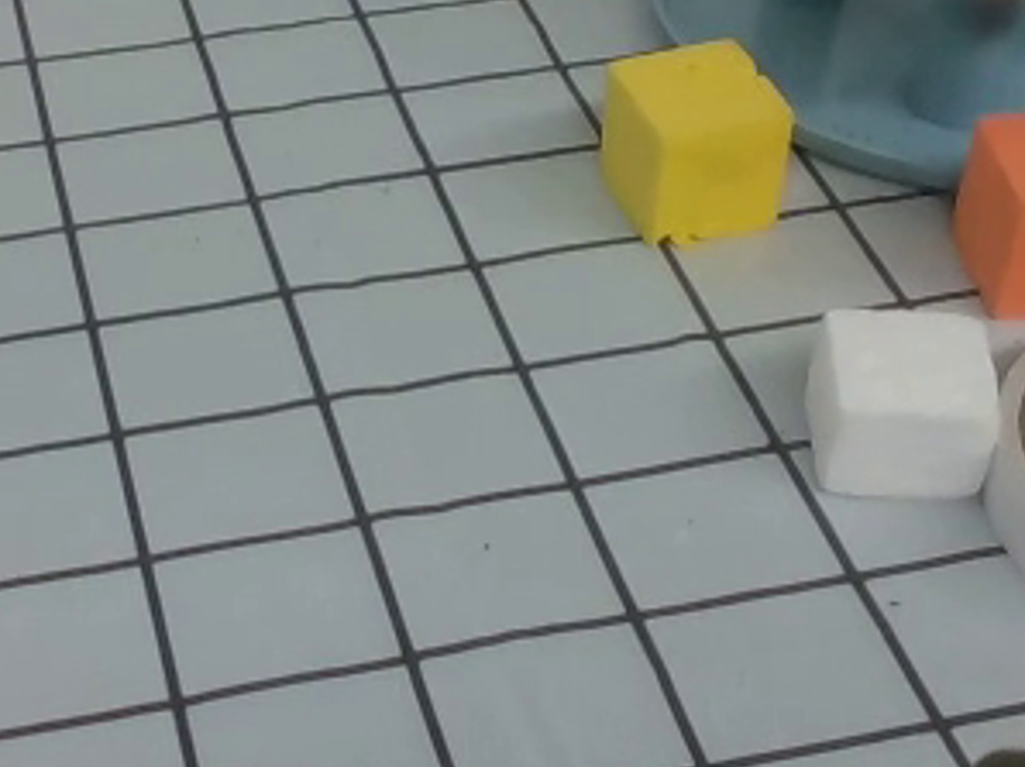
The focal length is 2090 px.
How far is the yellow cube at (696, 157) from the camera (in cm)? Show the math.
Real size ≈ 4.8 cm
Opposite edges: (696, 46), (696, 239)
Size in the image = 239 - 46 = 193 px
Depth = focal length · real size / size in the image = 2090 · 4.8 / 193 = 52.0 cm
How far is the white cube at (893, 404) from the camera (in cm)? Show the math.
Real size ≈ 3.9 cm
Opposite edges: (806, 404), (995, 404)
Size in the image = 995 - 806 = 189 px
Depth = focal length · real size / size in the image = 2090 · 3.9 / 189 = 43.1 cm
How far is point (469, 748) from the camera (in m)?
0.404
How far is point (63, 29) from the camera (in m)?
0.599
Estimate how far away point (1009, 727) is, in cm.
40.7
